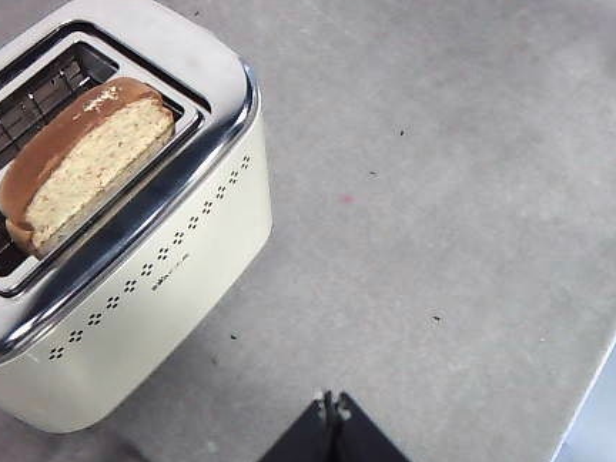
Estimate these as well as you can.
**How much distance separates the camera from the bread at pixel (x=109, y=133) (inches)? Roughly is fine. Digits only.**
13

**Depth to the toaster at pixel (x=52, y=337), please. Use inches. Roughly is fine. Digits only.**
14

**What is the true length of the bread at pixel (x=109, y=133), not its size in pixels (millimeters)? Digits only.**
100

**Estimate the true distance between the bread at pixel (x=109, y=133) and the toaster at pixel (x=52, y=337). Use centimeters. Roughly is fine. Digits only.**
11

